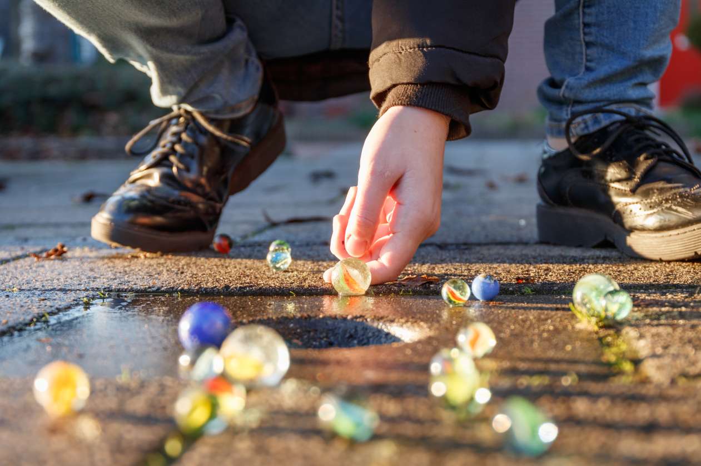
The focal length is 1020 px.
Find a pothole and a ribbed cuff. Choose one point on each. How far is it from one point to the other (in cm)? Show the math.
Pothole: pixel (338, 332), depth ≈ 57.4 cm
Ribbed cuff: pixel (432, 101), depth ≈ 61.8 cm
Difference in the image plane ≈ 14.6 cm
Depth difference = 61.8 - 57.4 = 4.4 cm
Straight-line distance = √(difference in the image plane² + depth difference²) = √(14.6² + 4.4²) = 15.2 cm
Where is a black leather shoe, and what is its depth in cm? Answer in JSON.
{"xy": [188, 178], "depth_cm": 77.8}
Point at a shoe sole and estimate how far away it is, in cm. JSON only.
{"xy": [191, 238], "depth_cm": 77.5}
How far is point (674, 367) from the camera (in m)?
0.49
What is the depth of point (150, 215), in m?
0.75
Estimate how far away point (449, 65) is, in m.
0.62
